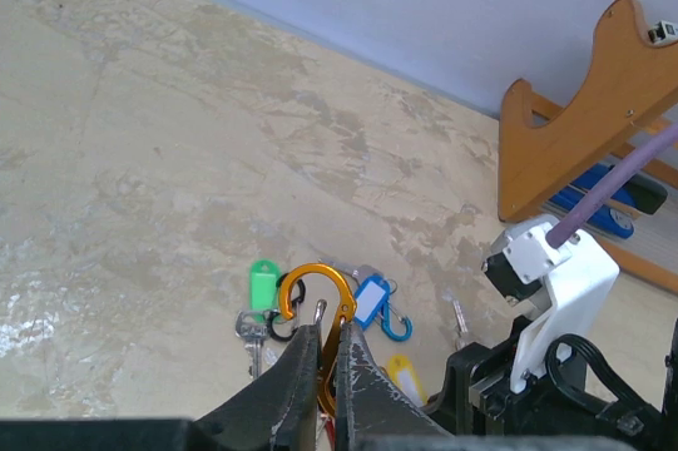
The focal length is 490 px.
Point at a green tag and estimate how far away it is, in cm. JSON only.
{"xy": [261, 286], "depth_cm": 34.1}
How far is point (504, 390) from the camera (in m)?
0.225
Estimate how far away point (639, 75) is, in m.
0.356
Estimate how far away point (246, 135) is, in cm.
39.9
